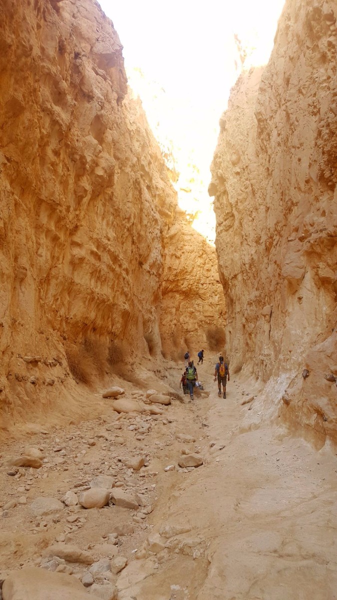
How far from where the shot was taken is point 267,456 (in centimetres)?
521

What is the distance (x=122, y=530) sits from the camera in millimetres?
3801

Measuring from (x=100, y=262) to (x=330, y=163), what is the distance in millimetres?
8354

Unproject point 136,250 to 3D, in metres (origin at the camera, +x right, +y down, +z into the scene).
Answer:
(-1.49, -2.29, 17.14)

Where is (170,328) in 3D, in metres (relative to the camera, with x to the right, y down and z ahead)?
(0.19, 2.16, 28.05)

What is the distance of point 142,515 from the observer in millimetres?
4230

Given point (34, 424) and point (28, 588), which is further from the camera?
point (34, 424)

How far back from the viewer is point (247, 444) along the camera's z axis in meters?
5.97

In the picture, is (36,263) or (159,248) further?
(159,248)

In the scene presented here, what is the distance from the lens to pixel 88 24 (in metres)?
13.7

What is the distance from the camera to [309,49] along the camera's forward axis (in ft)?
25.6

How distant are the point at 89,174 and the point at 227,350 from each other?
38.3ft

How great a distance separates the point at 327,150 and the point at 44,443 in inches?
269

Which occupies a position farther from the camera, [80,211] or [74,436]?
[80,211]

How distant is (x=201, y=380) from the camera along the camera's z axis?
1752 centimetres

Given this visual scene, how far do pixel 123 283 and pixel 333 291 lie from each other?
955 centimetres

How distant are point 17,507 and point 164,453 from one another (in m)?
2.79

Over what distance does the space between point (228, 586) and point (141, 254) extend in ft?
52.7

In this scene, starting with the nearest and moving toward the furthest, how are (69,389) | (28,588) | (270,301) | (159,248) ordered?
(28,588) → (69,389) → (270,301) → (159,248)

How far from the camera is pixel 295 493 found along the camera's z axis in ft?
12.7

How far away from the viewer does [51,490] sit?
4.70 metres

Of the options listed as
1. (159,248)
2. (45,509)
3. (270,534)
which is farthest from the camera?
(159,248)

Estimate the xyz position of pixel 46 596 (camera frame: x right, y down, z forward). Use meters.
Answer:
(-0.82, 1.97, 2.49)
